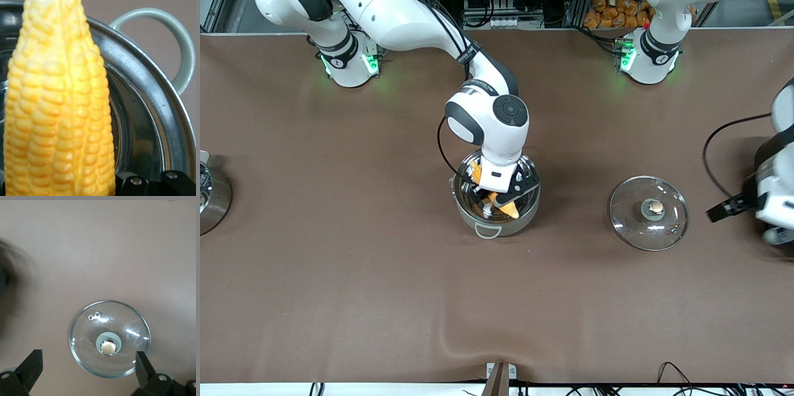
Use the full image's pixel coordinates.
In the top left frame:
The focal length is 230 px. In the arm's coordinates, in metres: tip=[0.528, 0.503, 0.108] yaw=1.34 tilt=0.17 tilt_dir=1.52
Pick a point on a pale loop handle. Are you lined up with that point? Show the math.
Pale loop handle: at (185, 44)
Where the gripper would land: (59, 118)
Error right in the picture ~ 0.079 m
Error up in the picture ~ 0.079 m
Picture right, in the arm's axes = (cos(yaw), sin(yaw)) = (cos(1.34), sin(1.34)) = (0.229, 0.973)
Picture up, in the arm's axes = (-sin(yaw), cos(yaw)) = (-0.973, 0.229)
Move = error right * picture right + error up * picture up = 0.079 * (0.229, 0.973) + 0.079 * (-0.973, 0.229) = (-0.059, 0.095) m
New position = tip + move = (0.528, 0.503) + (-0.059, 0.095) = (0.469, 0.598) m
Length of the move = sqrt((-0.059)**2 + 0.095**2) = 0.112 m
Lined up (within 0.02 m)? 0.112 >= 0.02, so no
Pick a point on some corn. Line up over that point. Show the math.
Corn: at (57, 109)
Where the gripper would land: (59, 118)
Error right in the picture ~ -0.012 m
Error up in the picture ~ 0.053 m
Picture right, in the arm's axes = (cos(yaw), sin(yaw)) = (cos(1.34), sin(1.34)) = (0.229, 0.973)
Picture up, in the arm's axes = (-sin(yaw), cos(yaw)) = (-0.973, 0.229)
Move = error right * picture right + error up * picture up = -0.012 * (0.229, 0.973) + 0.053 * (-0.973, 0.229) = (-0.054, 0.000) m
New position = tip + move = (0.528, 0.503) + (-0.054, 0.000) = (0.474, 0.503) m
Length of the move = sqrt((-0.054)**2 + 0.000**2) = 0.054 m
Lined up before the move (within 0.02 m)? 0.054 >= 0.02, so no
